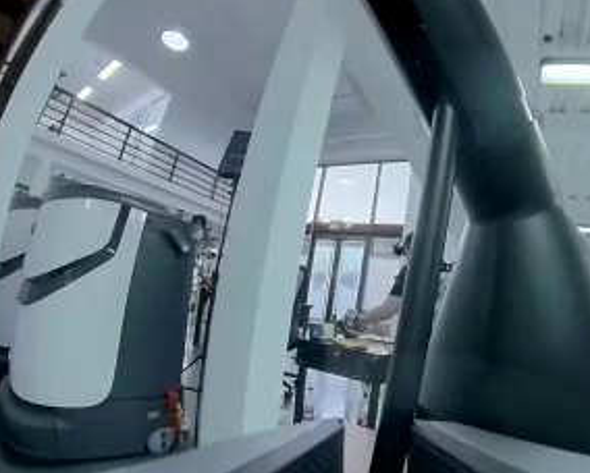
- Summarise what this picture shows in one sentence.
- A tilted view of a bright indoor space shows a large white and dark grey machine on the left, a pale pillar in the middle, a person at a cluttered table in the background, and dark equipment close up on the right.
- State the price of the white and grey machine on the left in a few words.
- Can't tell from the photo.
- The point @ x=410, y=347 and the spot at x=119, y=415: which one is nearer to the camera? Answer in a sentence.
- Between the point @ x=410, y=347 and the spot at x=119, y=415, the lens is nearest to the point @ x=410, y=347.
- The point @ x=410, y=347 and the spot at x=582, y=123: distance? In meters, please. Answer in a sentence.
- The real-world distance between the point @ x=410, y=347 and the spot at x=582, y=123 is approximately 3.118 m.
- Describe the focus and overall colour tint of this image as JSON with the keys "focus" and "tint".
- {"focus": "somewhat soft and blurry", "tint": "cool, bluish-green"}
